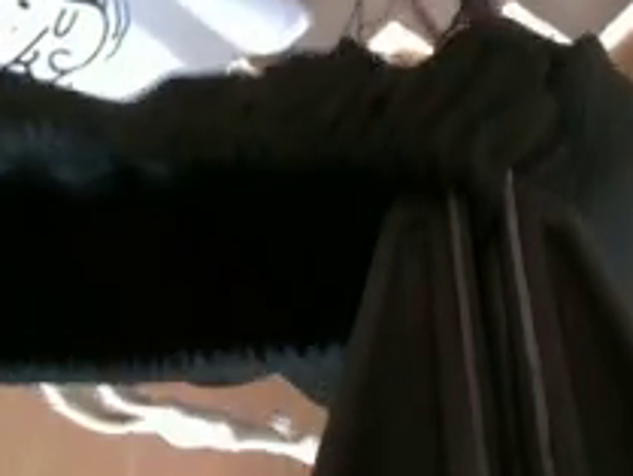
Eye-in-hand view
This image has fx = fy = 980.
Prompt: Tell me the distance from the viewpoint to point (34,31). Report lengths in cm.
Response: ~84.1 cm

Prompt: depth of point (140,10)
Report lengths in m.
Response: ~0.939 m

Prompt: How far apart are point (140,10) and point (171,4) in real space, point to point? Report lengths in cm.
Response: ~6.8 cm

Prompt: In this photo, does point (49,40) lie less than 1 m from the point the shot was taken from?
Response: yes

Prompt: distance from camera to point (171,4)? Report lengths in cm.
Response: ~100.1 cm

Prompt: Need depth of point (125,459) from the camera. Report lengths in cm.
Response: ~154.9 cm

